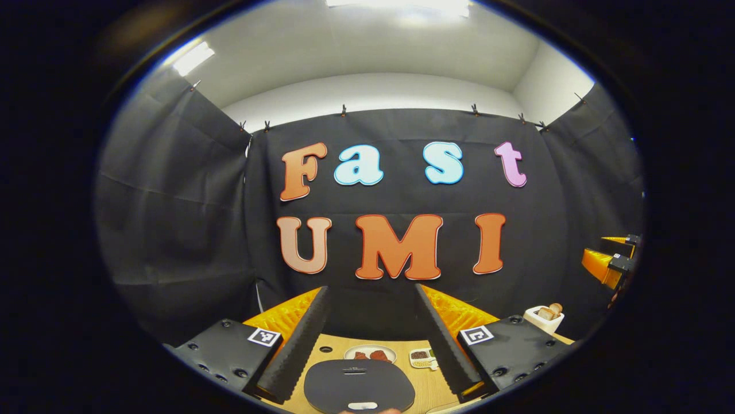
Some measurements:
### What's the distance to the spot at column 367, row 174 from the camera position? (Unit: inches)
The range from the camera to the spot at column 367, row 174 is 31.6 inches.

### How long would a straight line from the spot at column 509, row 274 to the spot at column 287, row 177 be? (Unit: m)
In the real scene, the spot at column 509, row 274 and the spot at column 287, row 177 are separated by 1.190 meters, point to point.

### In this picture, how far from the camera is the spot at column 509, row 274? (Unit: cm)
The distance from the camera to the spot at column 509, row 274 is 54.8 centimeters.

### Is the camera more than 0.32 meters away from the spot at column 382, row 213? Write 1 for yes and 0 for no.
1

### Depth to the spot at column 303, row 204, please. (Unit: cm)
The camera is separated from the spot at column 303, row 204 by 85.8 centimeters.

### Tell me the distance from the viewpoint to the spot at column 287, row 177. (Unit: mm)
From the viewpoint of this photo, the spot at column 287, row 177 is 913 millimeters away.

